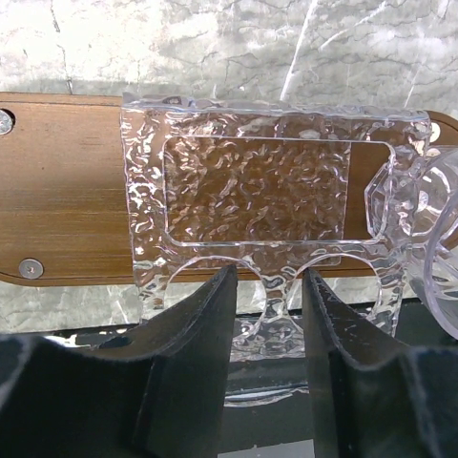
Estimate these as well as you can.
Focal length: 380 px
finger-to-brown wooden tray seen at 53,209 gap: 125 millimetres
